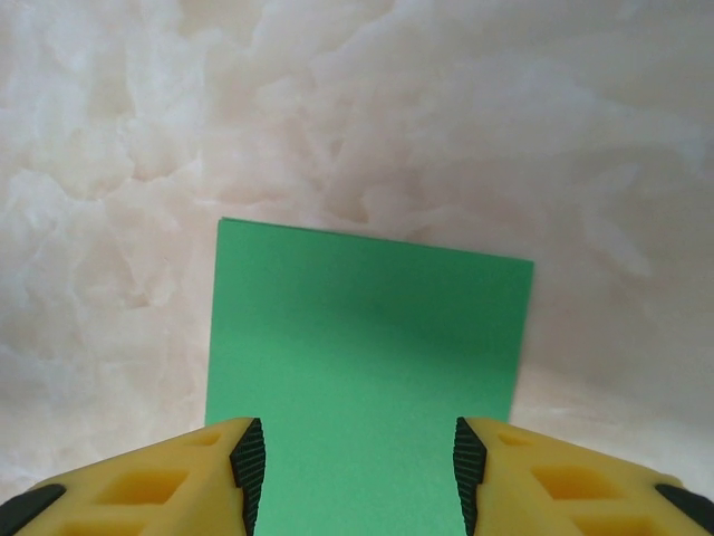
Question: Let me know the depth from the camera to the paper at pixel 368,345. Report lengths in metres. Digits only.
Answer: 0.127

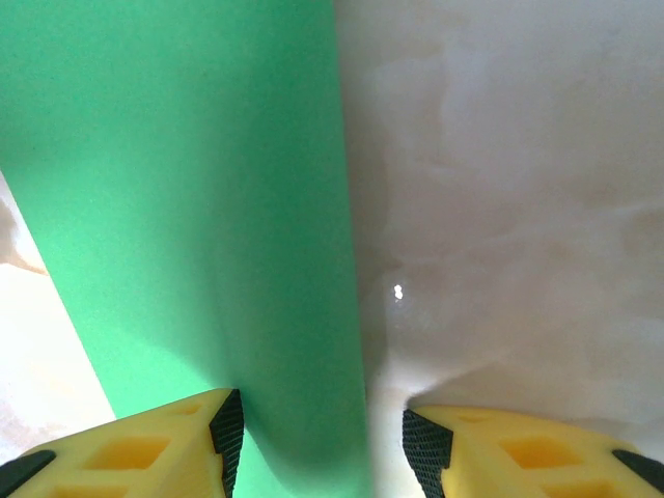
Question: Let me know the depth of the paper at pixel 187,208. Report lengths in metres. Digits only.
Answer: 0.074

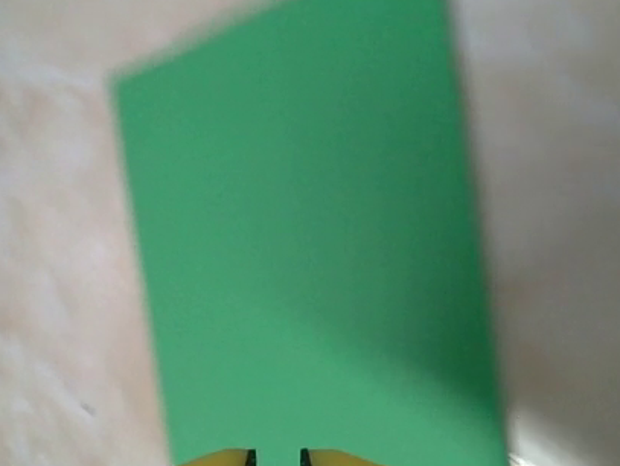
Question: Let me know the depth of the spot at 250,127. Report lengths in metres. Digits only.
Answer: 0.135

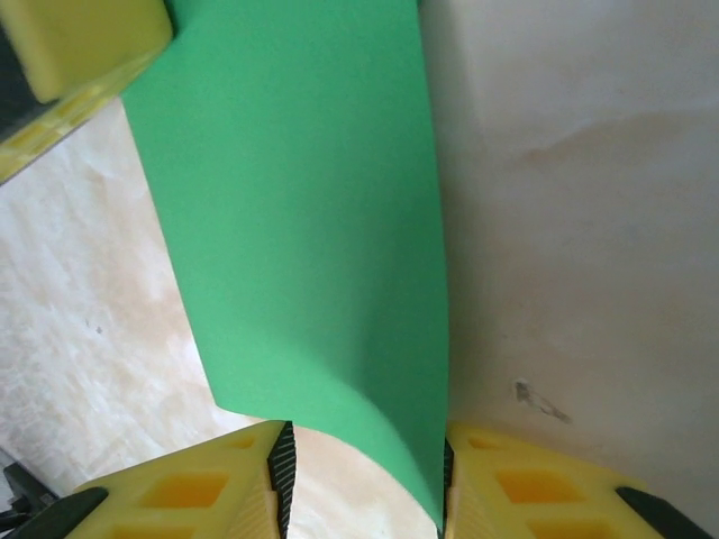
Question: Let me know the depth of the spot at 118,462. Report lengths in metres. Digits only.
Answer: 0.234

